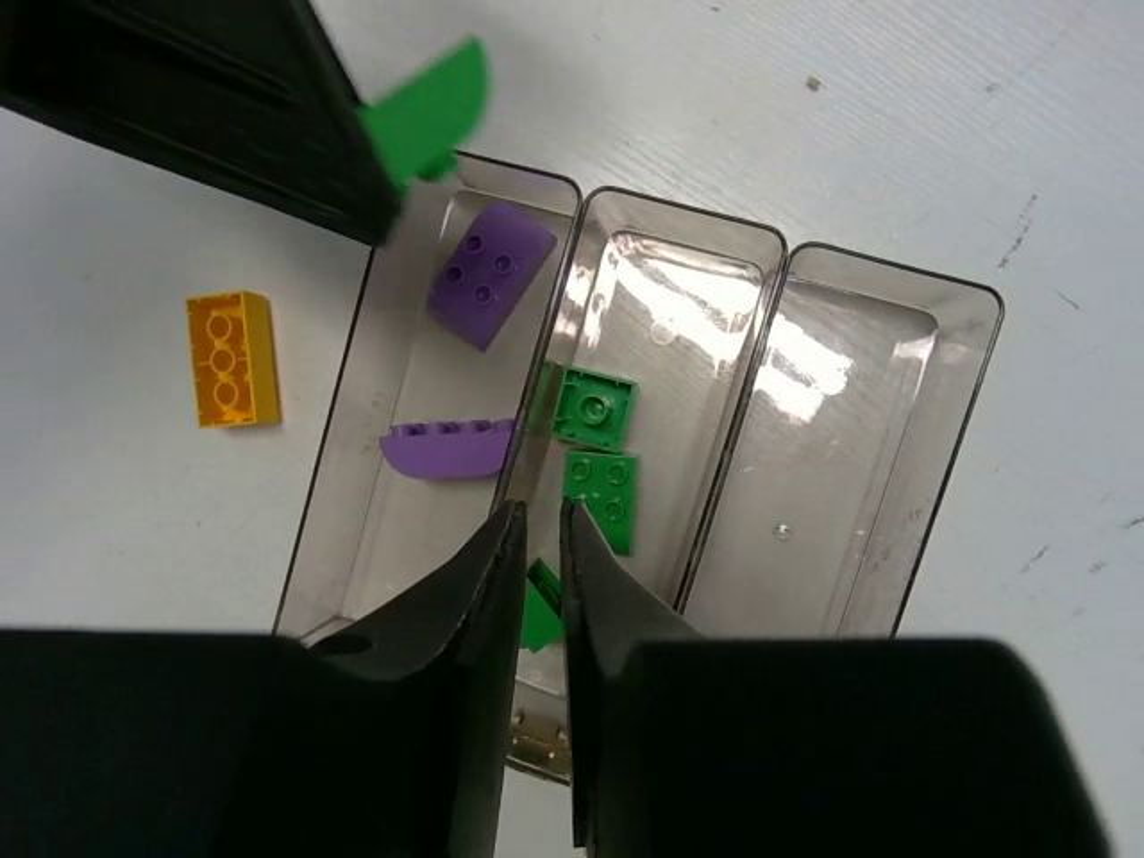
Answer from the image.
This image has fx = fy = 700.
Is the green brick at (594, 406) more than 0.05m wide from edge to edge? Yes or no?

No

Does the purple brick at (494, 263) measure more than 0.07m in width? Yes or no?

No

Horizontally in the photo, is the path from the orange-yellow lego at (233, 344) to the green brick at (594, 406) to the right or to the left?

Right

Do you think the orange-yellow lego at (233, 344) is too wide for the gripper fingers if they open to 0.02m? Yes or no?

Yes

